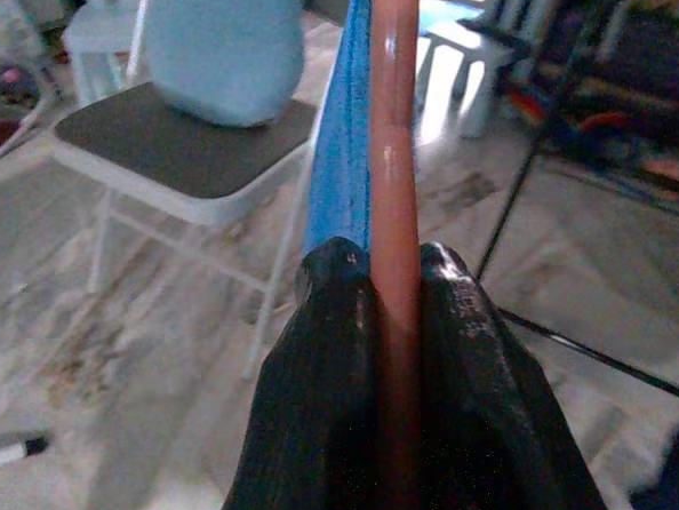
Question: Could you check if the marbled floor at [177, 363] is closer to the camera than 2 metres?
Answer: yes

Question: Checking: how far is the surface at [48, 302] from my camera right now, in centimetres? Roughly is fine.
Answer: 98 centimetres

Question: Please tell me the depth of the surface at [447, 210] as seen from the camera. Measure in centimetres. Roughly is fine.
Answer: 128 centimetres

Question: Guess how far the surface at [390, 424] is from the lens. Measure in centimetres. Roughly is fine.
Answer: 7 centimetres

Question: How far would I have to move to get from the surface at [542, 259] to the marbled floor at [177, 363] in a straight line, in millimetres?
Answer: 887 millimetres

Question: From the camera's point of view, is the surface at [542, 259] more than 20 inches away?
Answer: yes

